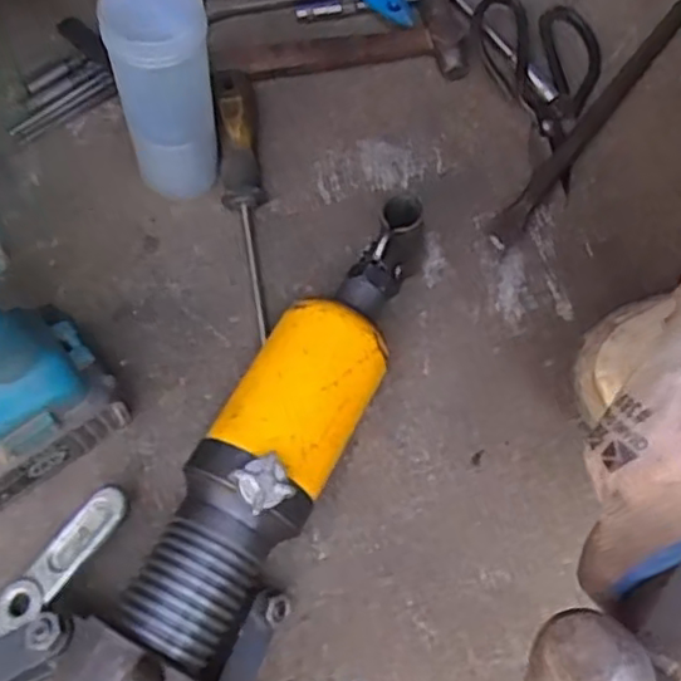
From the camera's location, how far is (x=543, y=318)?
522 millimetres

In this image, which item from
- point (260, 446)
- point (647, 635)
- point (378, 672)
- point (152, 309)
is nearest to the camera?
point (647, 635)

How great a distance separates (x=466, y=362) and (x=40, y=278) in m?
0.285

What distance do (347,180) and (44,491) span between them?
11.29 inches

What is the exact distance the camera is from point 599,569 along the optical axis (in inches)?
10.34

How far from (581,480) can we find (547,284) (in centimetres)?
13.5

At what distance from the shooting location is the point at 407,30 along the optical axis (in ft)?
1.895

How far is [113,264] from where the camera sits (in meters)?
0.519

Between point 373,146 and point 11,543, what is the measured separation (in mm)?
353

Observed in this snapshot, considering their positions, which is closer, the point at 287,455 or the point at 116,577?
the point at 287,455

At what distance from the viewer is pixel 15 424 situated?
15.61 inches

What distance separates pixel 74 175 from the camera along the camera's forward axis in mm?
549

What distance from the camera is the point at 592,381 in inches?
18.54

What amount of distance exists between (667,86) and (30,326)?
499 mm

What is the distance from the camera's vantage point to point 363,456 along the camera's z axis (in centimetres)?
48.5

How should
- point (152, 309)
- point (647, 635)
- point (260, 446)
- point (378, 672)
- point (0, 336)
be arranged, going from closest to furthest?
point (647, 635), point (0, 336), point (260, 446), point (378, 672), point (152, 309)

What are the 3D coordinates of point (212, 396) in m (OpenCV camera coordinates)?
(-0.081, 0.035, 0.492)

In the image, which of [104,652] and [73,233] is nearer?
[104,652]

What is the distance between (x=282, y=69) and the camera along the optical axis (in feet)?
1.879

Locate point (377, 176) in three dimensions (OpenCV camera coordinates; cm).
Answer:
(2.7, -12.0, 55.4)

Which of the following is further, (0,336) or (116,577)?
(116,577)

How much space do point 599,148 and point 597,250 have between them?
8.9 cm

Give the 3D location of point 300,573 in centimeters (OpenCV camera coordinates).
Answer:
(-2.3, 13.5, 45.8)
